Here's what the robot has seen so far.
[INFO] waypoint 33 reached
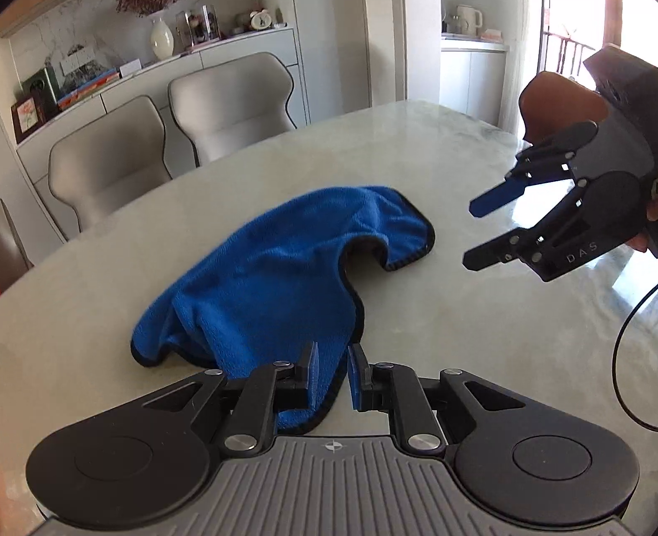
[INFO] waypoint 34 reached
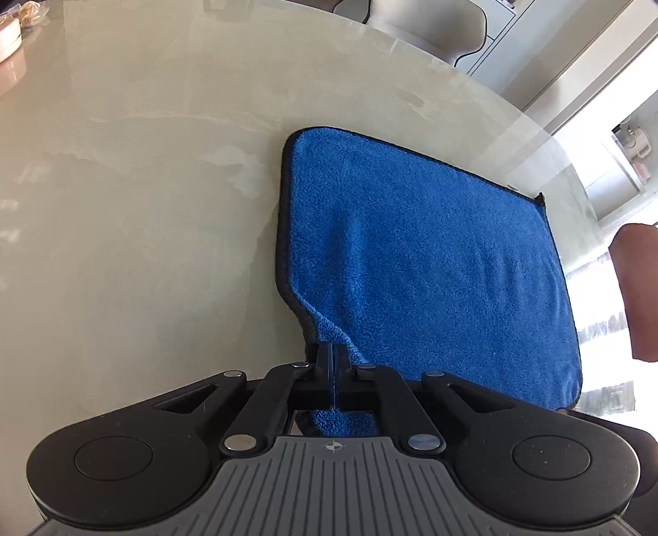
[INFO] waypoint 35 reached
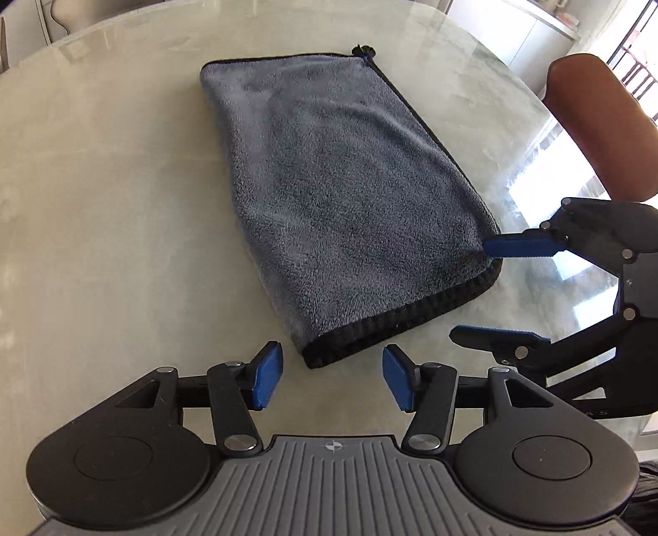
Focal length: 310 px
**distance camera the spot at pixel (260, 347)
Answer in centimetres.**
16.4

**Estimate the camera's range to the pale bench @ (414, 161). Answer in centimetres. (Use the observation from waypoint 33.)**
49.4

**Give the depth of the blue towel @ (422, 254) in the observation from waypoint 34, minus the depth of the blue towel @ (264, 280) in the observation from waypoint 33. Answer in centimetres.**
-8.7

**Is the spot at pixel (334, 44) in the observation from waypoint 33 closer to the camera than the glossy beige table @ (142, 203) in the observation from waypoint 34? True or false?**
False

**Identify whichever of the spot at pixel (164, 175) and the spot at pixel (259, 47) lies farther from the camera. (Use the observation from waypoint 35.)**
spot at pixel (259, 47)

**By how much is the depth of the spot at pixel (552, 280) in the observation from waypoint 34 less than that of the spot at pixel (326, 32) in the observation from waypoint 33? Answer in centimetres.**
83.4

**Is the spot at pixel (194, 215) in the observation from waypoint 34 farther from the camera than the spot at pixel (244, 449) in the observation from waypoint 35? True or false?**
True

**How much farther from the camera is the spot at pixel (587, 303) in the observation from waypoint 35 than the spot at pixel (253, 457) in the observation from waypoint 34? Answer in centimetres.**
17.1

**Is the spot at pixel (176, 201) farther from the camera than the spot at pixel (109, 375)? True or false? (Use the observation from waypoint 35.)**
True

